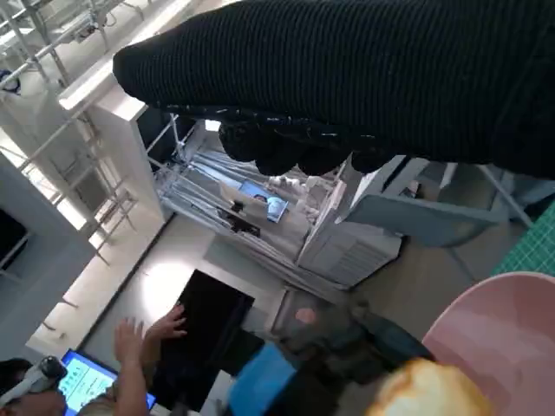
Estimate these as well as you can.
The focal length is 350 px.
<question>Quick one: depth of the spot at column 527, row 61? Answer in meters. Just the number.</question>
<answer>0.061</answer>
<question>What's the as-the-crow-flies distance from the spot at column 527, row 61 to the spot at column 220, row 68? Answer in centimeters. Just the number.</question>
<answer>6.2</answer>
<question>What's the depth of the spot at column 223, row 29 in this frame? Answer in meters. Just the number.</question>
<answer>0.082</answer>
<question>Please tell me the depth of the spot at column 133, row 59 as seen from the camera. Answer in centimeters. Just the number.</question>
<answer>8.8</answer>
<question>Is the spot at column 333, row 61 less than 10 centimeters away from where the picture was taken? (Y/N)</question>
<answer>Y</answer>
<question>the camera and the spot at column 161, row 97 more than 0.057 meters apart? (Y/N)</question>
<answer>Y</answer>
